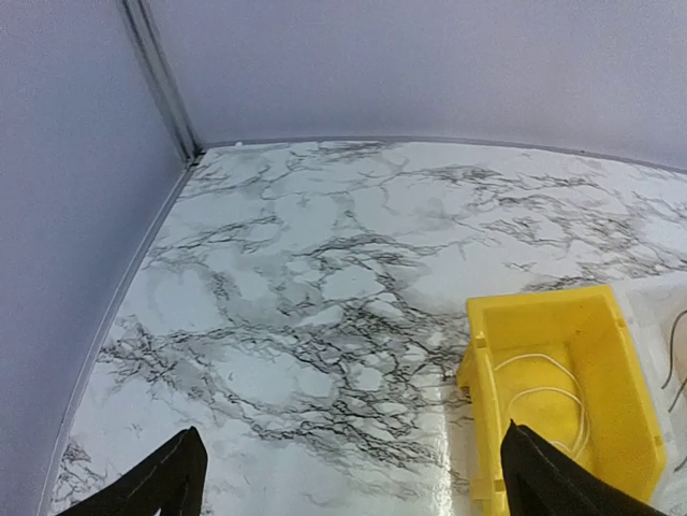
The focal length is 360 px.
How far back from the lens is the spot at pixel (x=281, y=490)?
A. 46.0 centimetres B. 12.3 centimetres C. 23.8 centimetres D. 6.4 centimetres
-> C
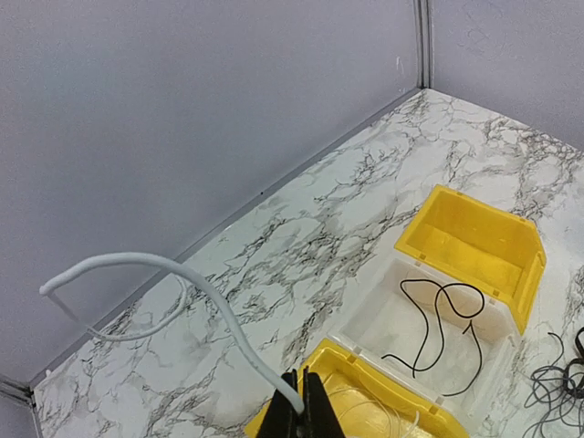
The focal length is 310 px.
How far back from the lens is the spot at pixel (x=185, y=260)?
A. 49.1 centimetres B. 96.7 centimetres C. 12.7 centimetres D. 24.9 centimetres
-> A
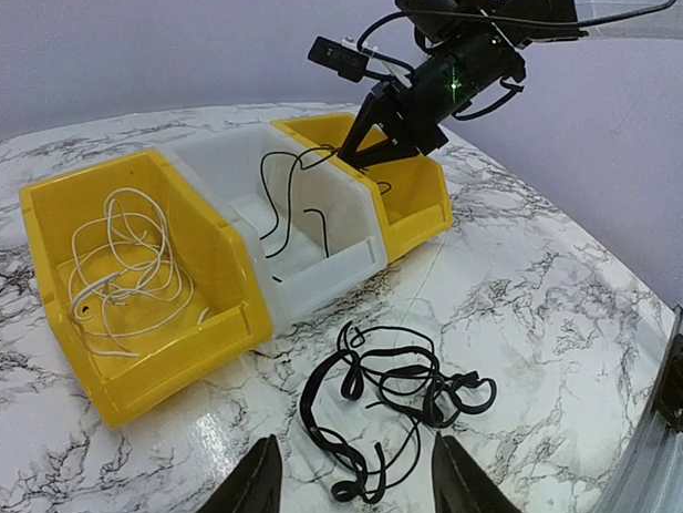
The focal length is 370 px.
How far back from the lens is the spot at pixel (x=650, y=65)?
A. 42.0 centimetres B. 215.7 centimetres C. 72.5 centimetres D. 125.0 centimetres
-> A
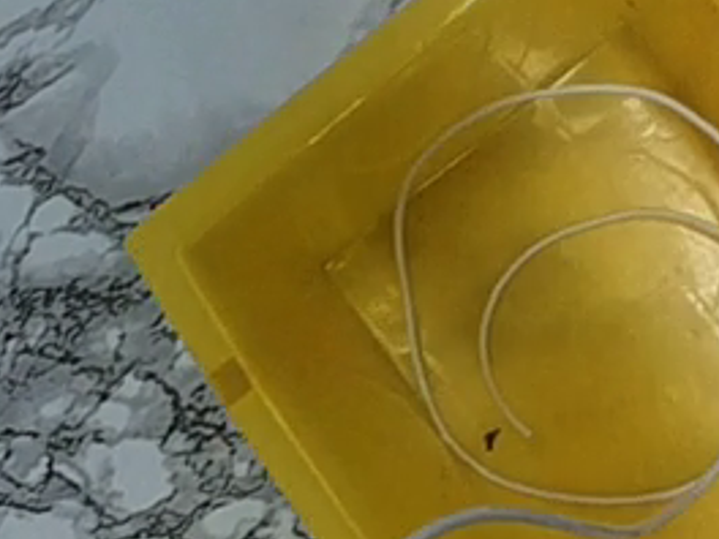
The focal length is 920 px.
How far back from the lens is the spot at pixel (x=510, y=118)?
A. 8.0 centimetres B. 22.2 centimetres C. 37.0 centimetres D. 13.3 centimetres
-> B
